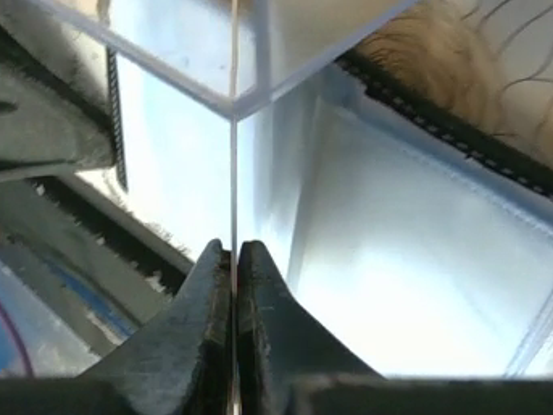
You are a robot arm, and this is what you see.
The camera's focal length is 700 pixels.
(1) What distance is the spot at pixel (x=12, y=372) from the camera at, in mm? Roughly is fine. Reply in plain English.
Solution: The camera is separated from the spot at pixel (x=12, y=372) by 668 millimetres.
(2) Is the spot at pixel (x=279, y=356) less than 50 millimetres away from where the picture was taken? Reply YES or NO.
Solution: NO
(3) How far from the camera would you say the spot at pixel (x=37, y=170) is, in mm? Roughly is fine. Reply in plain English.
Solution: Looking through the camera, the spot at pixel (x=37, y=170) is about 233 millimetres away.
(4) Along the viewing direction, how far away is the spot at pixel (x=89, y=121), in mm? Roughly is fine. Reply in plain English.
Solution: The spot at pixel (x=89, y=121) lies at roughly 224 millimetres from the camera.
(5) Is the spot at pixel (x=12, y=125) or is the spot at pixel (x=426, y=191) the farther one from the camera? Reply in plain English.
Solution: From the camera's viewpoint, the farther of the spot at pixel (x=12, y=125) and the spot at pixel (x=426, y=191) is the spot at pixel (x=12, y=125).
